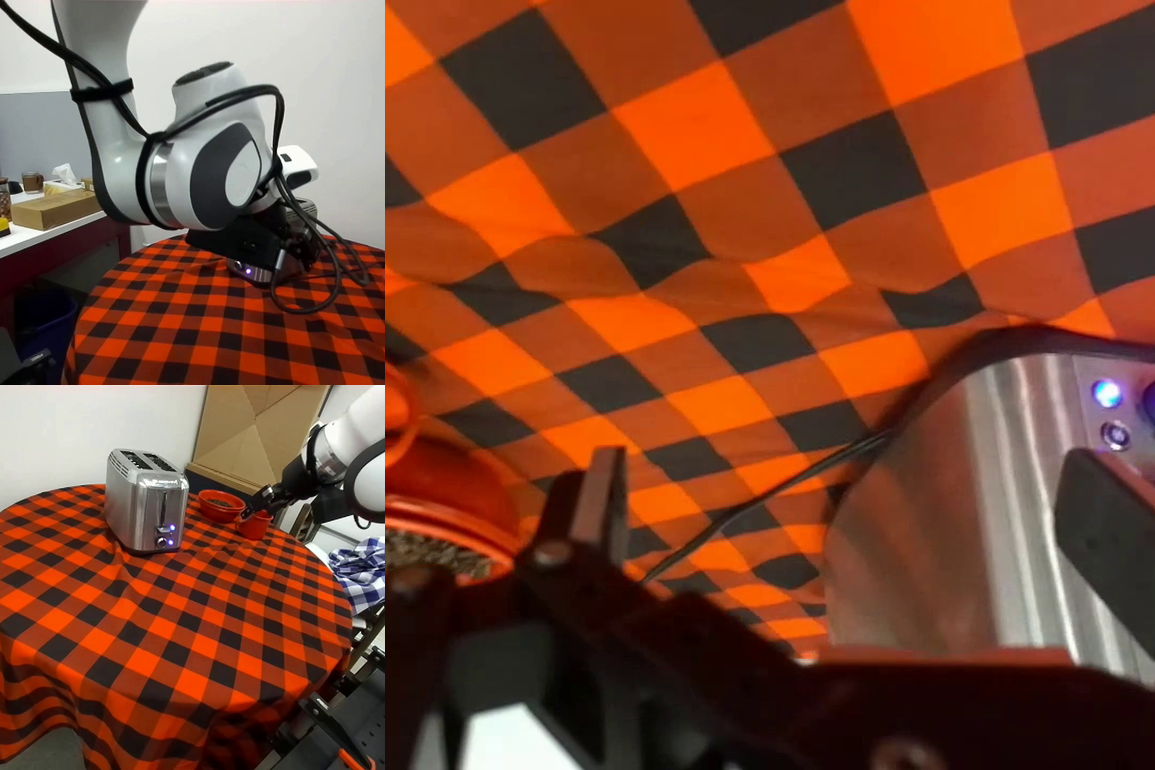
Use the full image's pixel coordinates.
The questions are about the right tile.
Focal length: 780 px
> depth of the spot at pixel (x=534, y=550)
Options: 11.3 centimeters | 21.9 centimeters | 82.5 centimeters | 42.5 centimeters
11.3 centimeters
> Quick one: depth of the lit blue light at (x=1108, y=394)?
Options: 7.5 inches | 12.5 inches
12.5 inches
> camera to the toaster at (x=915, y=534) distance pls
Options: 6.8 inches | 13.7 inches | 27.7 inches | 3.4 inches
13.7 inches
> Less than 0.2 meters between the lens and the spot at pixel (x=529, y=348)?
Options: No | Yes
No
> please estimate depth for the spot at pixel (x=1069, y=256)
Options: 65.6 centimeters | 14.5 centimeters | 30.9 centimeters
30.9 centimeters
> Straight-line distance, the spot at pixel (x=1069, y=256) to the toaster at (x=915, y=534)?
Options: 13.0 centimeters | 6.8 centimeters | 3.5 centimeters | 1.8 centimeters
13.0 centimeters
